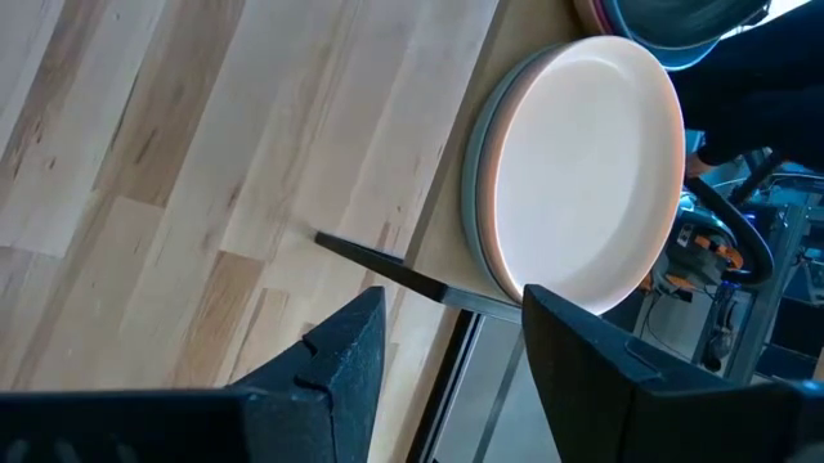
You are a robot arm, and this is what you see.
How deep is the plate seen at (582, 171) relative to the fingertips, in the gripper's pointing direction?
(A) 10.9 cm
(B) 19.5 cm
B
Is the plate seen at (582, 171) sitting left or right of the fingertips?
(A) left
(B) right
B
